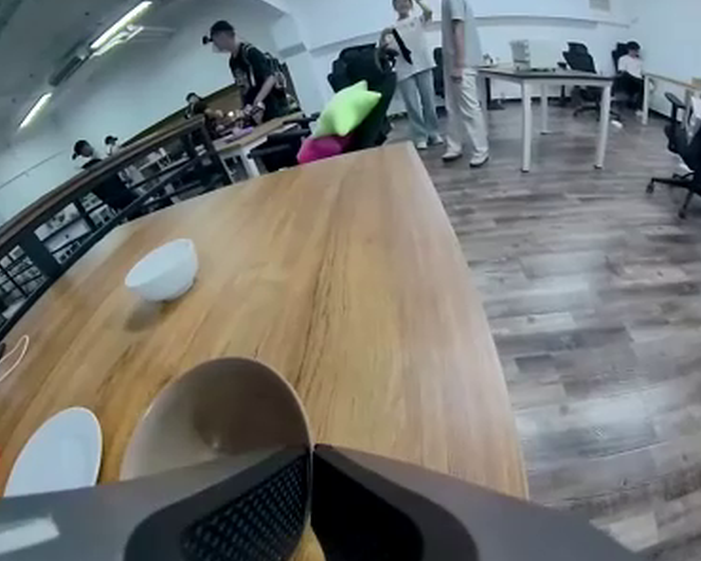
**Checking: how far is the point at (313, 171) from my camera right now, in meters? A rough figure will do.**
0.59 m

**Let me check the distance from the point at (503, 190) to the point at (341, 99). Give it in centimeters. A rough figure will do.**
149 cm

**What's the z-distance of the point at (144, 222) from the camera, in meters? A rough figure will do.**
0.70 m

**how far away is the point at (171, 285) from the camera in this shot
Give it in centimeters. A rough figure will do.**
30 cm

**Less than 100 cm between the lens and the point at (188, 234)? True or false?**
True

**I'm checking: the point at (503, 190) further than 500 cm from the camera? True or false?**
False

